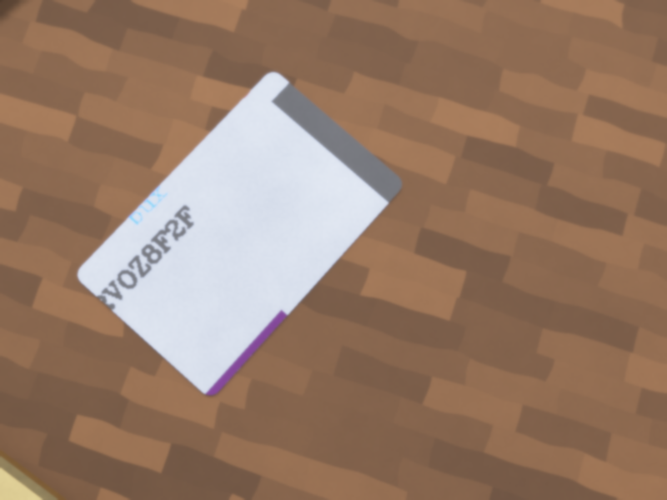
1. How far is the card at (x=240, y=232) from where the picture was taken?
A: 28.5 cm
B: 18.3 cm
A: 28.5 cm
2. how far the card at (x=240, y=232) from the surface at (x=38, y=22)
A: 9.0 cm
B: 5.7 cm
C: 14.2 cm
A: 9.0 cm
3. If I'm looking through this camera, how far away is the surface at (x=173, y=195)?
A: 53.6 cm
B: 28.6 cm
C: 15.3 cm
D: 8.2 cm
B: 28.6 cm
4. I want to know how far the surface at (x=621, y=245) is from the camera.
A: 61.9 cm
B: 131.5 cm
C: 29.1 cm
C: 29.1 cm
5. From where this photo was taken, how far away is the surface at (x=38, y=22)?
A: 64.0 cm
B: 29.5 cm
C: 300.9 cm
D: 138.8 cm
B: 29.5 cm
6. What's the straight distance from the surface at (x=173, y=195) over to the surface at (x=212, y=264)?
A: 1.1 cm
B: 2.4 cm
B: 2.4 cm
